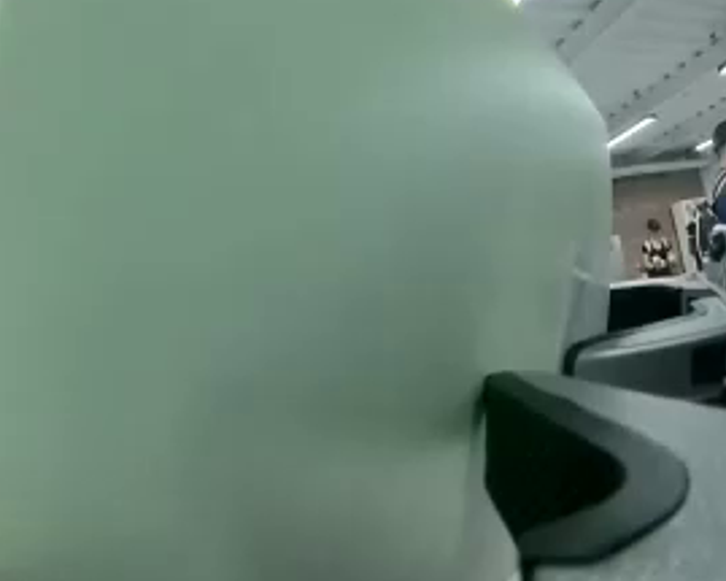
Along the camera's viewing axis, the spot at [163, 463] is 7.2 cm out.
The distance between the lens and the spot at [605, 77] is 344.5 cm.
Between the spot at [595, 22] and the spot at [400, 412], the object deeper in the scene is the spot at [595, 22].
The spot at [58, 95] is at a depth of 4.7 cm.
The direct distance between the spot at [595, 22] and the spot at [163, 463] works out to 371.5 cm.
